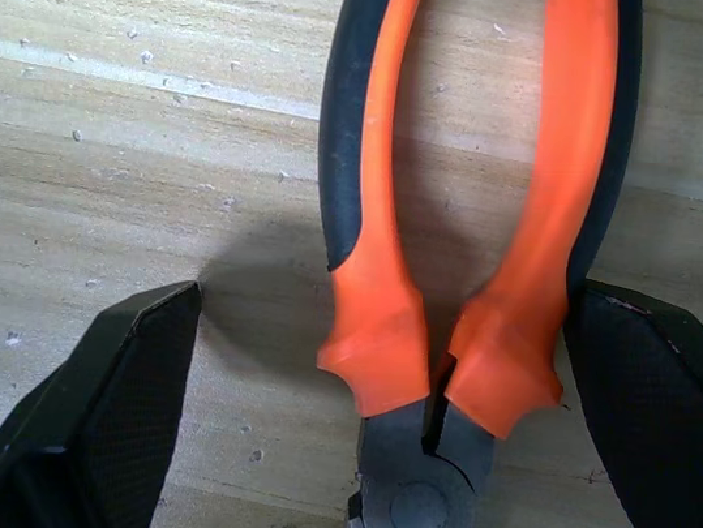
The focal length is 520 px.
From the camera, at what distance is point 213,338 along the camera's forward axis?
104 millimetres

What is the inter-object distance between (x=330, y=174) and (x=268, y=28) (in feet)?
0.135

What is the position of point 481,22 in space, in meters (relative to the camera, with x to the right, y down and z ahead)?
(0.026, -0.048, 0.104)

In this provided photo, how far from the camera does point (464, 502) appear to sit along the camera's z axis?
3.42 inches

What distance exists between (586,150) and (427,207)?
0.030 meters

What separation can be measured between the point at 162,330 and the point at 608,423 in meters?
0.073

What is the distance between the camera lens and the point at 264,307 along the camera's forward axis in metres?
0.105

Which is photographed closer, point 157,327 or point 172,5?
point 157,327

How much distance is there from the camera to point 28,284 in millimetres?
103

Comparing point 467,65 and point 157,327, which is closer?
point 157,327

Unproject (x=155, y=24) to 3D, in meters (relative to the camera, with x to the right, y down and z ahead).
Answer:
(-0.041, -0.050, 0.105)

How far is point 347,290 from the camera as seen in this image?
88mm

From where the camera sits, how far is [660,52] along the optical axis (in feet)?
0.344

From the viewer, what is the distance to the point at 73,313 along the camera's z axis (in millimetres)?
103

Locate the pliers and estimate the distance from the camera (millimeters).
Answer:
(508, 335), 86 millimeters

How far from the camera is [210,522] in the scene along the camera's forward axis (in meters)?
0.105

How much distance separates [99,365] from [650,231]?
0.103m
